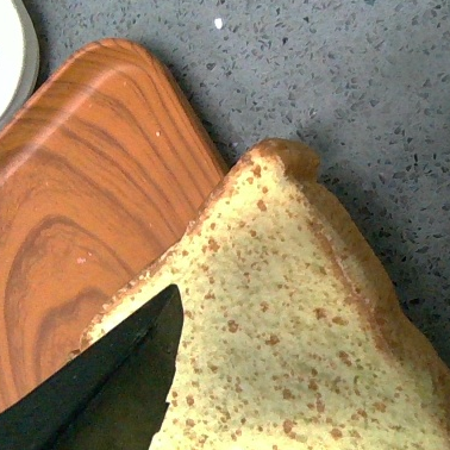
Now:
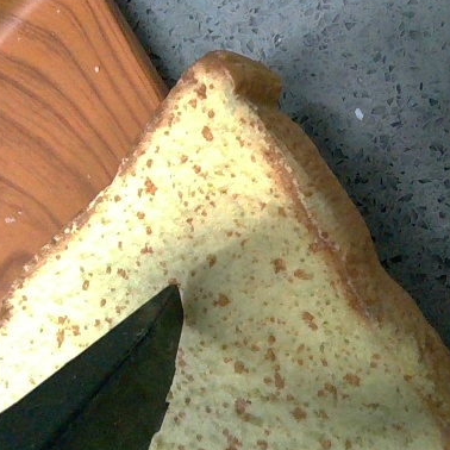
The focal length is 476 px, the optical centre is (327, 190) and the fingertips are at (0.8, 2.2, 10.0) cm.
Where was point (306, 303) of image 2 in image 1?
[342, 344]
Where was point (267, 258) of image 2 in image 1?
[310, 307]
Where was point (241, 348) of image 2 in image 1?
[288, 378]
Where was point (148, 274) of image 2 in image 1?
[210, 316]
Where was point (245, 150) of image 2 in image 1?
[293, 221]
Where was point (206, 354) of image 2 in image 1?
[259, 382]
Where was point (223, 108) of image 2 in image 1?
[275, 186]
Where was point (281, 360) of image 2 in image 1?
[322, 389]
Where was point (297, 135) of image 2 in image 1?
[333, 205]
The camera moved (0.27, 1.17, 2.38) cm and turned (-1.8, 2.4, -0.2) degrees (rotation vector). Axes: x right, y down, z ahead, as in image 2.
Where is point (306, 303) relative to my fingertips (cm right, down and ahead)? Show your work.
In image 1: (342, 344)
Lens distortion: small
Corrected for the turn = (342, 344) rotated by (1.8, -2.4, 0.2) degrees = (322, 328)
Disparity in y = 328 - 303 = 25 px
Pixels from centre = 328 - 190 = 138 px
Depth = (focal length * move down - pixels from centre * move ahead) / disparity = (476 * 1.17 - 138 * 2.38) / 25 = (556.92 - 328.44) / 25 = 228.48 / 25 = 9.1 cm
Right of the camera = (x - centre x) * depth / focal length = (306 - 327) * 9.1 / 476 = -0.4 cm
Down from the camera = (y - centre y) * depth / focal length = (303 - 190) * 9.1 / 476 = 2.2 cm
Offset = (right, down, depth) - fingertips = (-0.4, 2.2, 9.1) - (0.8, 2.2, 10.0) = (-1.2, 0.0, -0.9) cm
Would closing now pinch that exact spot? yes
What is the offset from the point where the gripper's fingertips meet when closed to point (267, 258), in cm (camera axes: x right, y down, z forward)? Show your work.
In image 1: (310, 307)
Lens distortion: small
Corrected for the turn = (310, 307) rotated by (1.8, -2.4, 0.2) degrees = (290, 291)
Disparity in y = 291 - 258 = 33 px
Pixels from centre = 291 - 190 = 101 px
Depth = (focal length * move down - pixels from centre * move ahead) / disparity = (476 * 1.17 - 101 * 2.38) / 33 = (556.92 - 240.38) / 33 = 316.54 / 33 = 9.6 cm
Right of the camera = (x - centre x) * depth / focal length = (267 - 327) * 9.6 / 476 = -1.2 cm
Down from the camera = (y - centre y) * depth / focal length = (258 - 190) * 9.6 / 476 = 1.4 cm
Offset = (right, down, depth) - fingertips = (-1.2, 1.4, 9.6) - (0.8, 2.2, 10.0) = (-2.0, -0.8, -0.4) cm
Would closing now pinch that exact spot? maybe
